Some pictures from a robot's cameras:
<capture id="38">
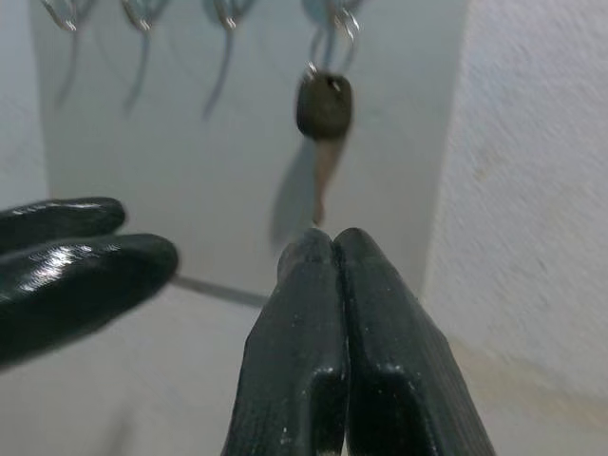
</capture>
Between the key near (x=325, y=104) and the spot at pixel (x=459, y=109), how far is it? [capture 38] approx. 6.2 cm
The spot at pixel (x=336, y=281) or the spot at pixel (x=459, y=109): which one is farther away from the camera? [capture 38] the spot at pixel (x=459, y=109)
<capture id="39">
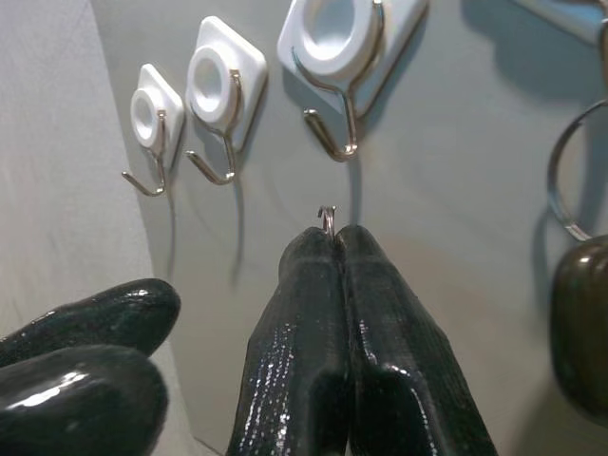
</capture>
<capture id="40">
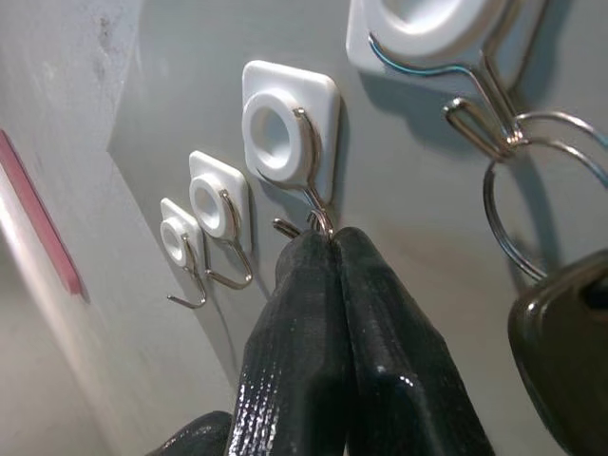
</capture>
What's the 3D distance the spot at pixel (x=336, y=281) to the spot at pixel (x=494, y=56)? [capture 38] approx. 14.9 cm
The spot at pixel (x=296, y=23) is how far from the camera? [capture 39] approx. 10.8 cm
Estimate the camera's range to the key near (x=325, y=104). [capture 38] approx. 17.6 cm
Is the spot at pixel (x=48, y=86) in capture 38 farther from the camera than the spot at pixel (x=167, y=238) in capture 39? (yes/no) yes
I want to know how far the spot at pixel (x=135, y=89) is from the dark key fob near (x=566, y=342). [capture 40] approx. 21.2 cm
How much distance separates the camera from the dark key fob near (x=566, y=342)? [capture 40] approx. 5.8 cm
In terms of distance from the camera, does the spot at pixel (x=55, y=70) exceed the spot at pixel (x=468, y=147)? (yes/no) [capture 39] yes
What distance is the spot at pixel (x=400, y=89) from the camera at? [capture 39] approx. 9.7 cm
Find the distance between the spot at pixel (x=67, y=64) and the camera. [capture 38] approx. 26.3 cm
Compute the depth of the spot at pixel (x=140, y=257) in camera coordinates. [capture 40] approx. 31.3 cm
